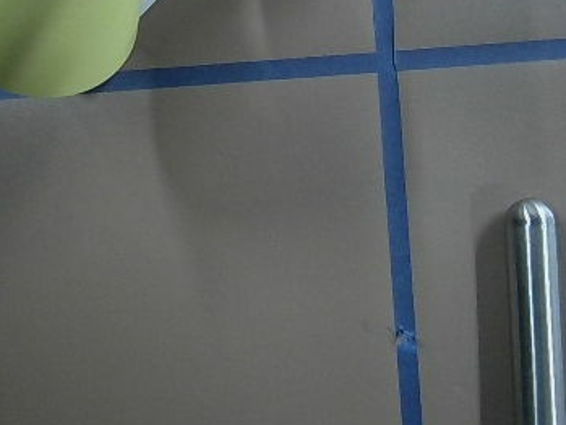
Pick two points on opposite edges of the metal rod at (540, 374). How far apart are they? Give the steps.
Physical size ≈ 1.9 cm
Edge pixels: (520, 376), (564, 373)
Size in the image = √((564 − 520)² + (376 − 373)²) = 44 px
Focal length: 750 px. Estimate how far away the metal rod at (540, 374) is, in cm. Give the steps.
Distance = focal length × physical size ÷ size in the image = 750 × 1.9 ÷ 44 = 32.4 cm
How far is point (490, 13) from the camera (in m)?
0.36
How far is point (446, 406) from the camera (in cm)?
36.2
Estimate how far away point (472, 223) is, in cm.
36.2
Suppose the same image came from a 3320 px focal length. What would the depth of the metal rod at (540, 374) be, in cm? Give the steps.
Distance = focal length × physical size ÷ size in the image = 3320 × 1.9 ÷ 44 = 143.4 cm
